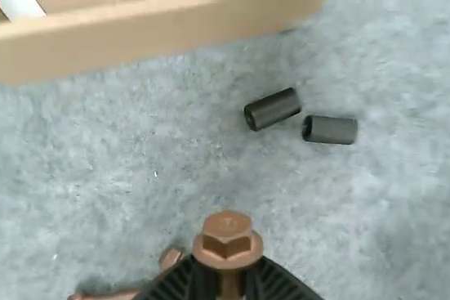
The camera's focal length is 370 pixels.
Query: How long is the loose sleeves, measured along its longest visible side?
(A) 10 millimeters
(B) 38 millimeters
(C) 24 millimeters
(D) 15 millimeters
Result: B
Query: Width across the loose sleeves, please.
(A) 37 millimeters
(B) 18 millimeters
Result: B
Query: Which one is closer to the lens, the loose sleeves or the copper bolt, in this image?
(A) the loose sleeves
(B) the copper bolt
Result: B
